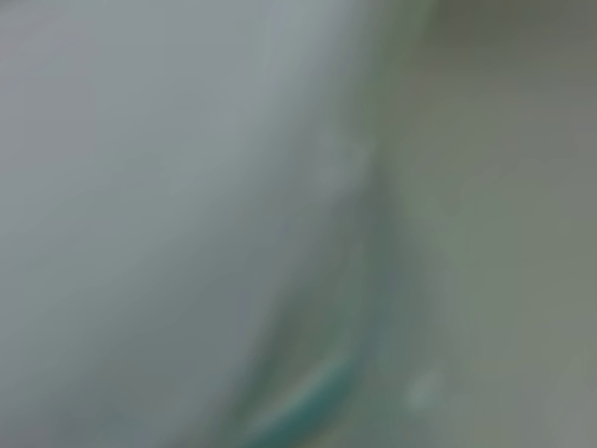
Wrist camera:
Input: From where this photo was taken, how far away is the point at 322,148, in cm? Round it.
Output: 22
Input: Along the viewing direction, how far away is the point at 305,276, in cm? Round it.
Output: 21
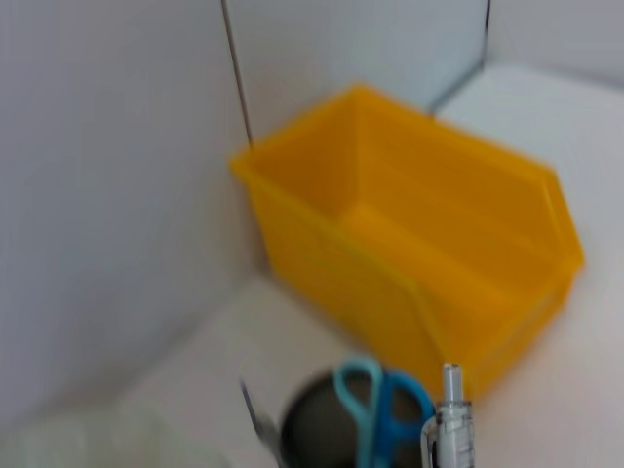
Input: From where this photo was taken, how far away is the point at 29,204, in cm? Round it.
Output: 33
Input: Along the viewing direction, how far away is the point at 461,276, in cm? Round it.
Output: 50
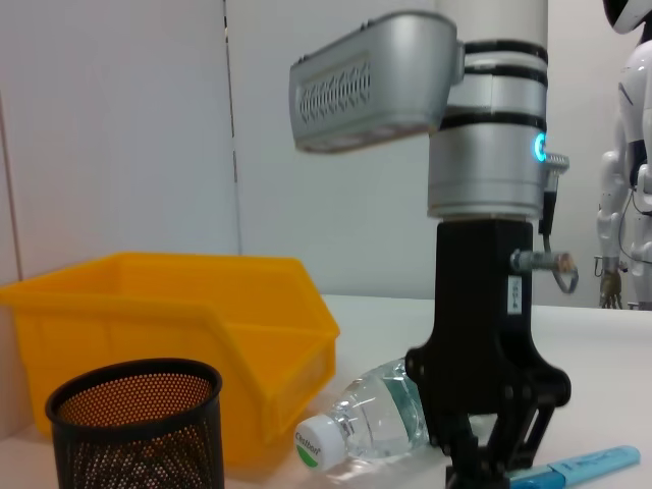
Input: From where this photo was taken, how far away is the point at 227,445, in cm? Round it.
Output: 41
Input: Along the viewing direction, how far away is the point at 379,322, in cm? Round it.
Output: 74
